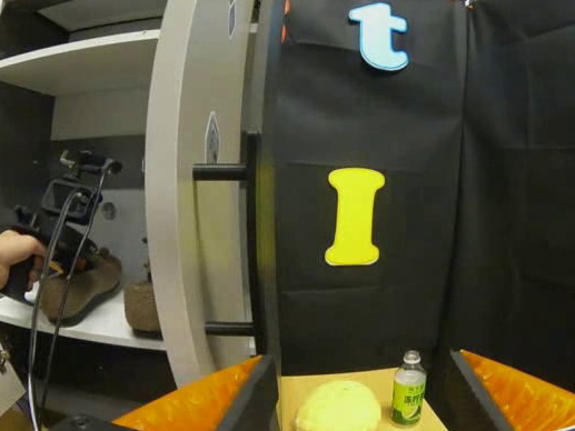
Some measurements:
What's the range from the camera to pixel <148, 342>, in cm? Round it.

About 44 centimetres from the camera.

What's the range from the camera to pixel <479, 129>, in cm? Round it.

Approximately 107 centimetres.

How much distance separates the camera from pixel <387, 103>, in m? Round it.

Roughly 1.08 metres.

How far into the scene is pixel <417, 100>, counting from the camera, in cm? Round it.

It's 109 centimetres away.

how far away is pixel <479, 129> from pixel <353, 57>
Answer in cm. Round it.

Estimated: 52 centimetres.

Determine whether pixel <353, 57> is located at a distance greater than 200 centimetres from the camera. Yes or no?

no

